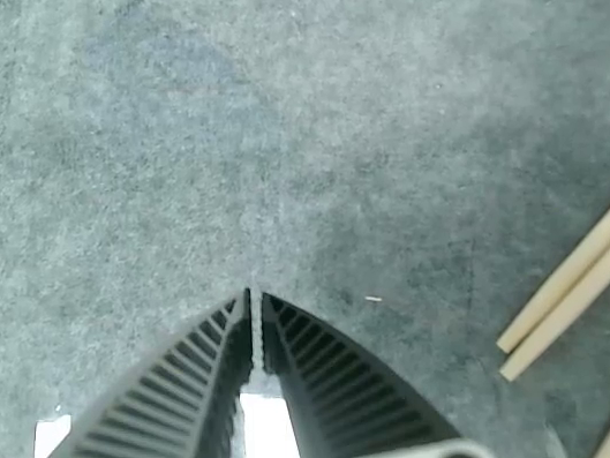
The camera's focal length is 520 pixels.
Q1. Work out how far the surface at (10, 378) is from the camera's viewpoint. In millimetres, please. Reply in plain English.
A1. The depth is 181 millimetres.

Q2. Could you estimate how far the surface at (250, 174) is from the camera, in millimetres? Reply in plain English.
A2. Approximately 166 millimetres.

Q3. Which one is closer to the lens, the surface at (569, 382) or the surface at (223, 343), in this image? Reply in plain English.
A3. Should be the surface at (223, 343).

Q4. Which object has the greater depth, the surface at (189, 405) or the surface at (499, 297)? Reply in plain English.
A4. The surface at (499, 297), by depth.

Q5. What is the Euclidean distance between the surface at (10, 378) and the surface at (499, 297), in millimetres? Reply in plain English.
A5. About 164 millimetres apart.

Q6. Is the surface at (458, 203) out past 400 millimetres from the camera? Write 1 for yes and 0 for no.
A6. 0

